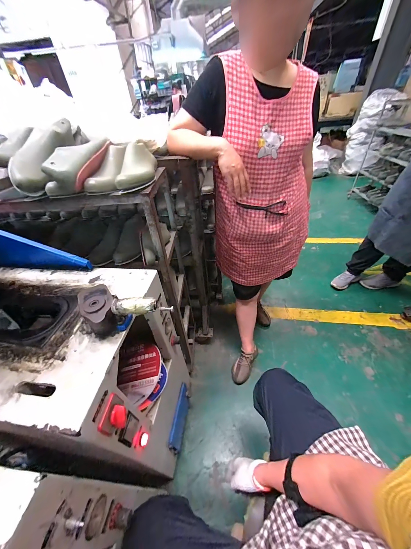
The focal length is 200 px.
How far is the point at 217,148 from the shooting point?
65.3 centimetres

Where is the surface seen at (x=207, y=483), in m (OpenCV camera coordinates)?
(0.007, 0.926, 0.892)

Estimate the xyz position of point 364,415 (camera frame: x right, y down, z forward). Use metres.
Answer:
(0.809, 0.717, 1.023)

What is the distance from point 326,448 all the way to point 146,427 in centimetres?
46.0

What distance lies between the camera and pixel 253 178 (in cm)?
74.3

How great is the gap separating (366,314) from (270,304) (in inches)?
26.24

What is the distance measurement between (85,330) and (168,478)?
78.5 cm

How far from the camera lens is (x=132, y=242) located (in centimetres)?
72.4

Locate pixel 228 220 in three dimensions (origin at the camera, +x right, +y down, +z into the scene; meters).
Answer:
(0.101, -0.234, 0.878)

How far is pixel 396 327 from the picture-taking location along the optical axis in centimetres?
143.9

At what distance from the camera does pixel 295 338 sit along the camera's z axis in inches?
53.66

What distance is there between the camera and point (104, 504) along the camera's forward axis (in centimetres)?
42.0

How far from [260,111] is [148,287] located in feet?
2.17

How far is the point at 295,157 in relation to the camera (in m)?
0.73

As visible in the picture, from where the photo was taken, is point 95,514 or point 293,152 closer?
point 95,514

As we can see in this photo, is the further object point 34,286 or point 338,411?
point 338,411

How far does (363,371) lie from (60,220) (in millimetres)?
1816

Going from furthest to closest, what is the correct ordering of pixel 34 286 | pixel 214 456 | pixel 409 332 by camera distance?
pixel 409 332, pixel 214 456, pixel 34 286

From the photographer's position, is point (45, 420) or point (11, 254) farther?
point (11, 254)

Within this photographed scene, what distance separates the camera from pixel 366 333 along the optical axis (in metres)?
1.36

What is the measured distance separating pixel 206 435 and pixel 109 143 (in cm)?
129.3

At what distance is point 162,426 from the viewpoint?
720 mm

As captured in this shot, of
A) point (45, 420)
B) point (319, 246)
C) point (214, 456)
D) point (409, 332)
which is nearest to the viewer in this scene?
point (45, 420)
